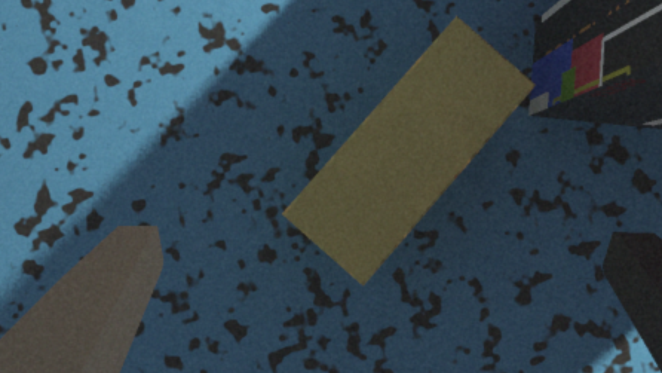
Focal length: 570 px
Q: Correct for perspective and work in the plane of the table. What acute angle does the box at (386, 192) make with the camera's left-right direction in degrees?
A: 49
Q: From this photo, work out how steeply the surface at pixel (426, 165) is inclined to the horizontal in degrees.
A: 0
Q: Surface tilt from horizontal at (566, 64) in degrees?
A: 90
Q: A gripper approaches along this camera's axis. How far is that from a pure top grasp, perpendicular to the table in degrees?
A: 3
